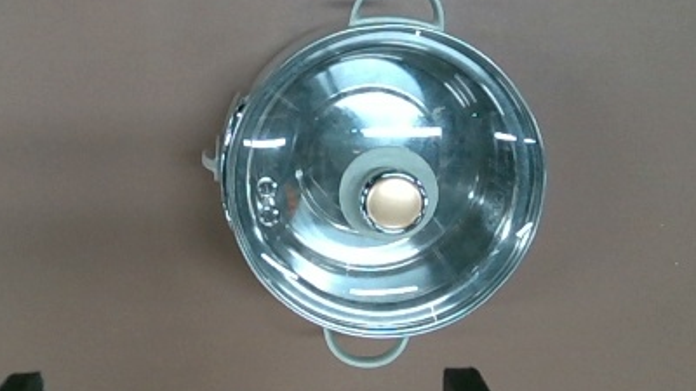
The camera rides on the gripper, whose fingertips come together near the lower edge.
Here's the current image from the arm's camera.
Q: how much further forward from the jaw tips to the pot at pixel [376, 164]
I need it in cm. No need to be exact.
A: The pot at pixel [376, 164]: 32cm.
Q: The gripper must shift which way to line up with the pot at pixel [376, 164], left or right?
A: Going by the photo, right.
